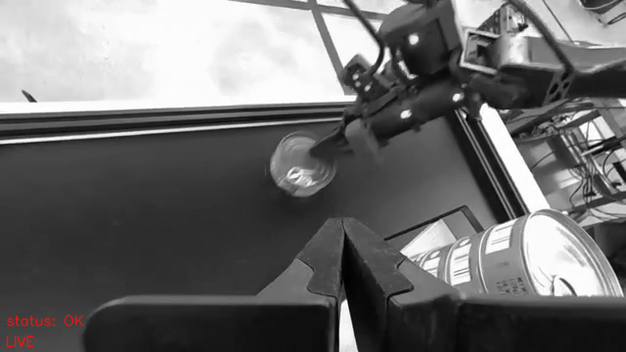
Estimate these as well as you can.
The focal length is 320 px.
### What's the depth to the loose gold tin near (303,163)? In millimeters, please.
I'd say 442 millimetres.

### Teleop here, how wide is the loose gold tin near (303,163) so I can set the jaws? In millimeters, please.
roughly 87 millimetres

